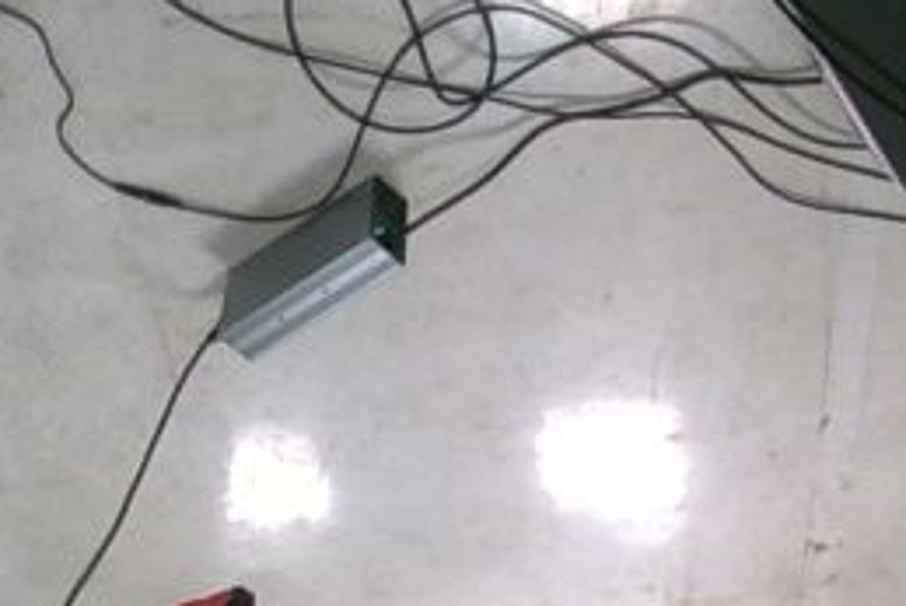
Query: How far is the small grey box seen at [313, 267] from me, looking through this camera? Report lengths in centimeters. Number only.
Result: 132.3
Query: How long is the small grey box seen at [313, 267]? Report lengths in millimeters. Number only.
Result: 231
